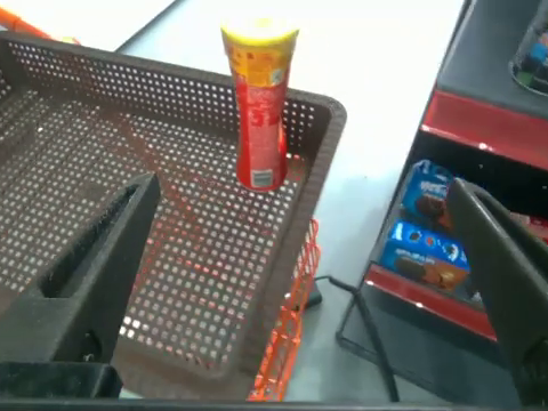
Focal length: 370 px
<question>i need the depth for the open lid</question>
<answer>I can't spot any open lid.</answer>
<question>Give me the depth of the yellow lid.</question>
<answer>29.6 centimeters.</answer>
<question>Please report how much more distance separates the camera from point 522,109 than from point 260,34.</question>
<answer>5.2 centimeters.</answer>
